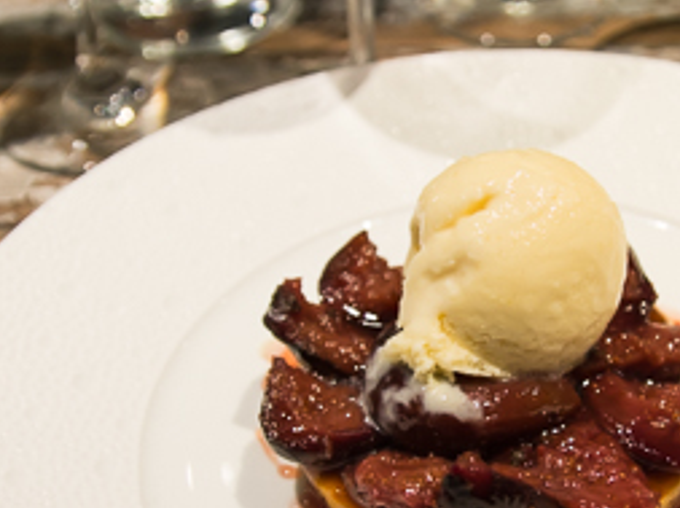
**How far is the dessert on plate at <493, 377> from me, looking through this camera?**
11.4 in

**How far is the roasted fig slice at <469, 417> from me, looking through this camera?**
10.9 in

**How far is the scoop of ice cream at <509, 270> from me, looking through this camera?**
10.9 in

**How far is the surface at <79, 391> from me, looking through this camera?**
11.7 in

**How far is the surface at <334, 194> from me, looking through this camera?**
14.0 in

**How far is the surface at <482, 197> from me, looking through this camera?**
11.2 in

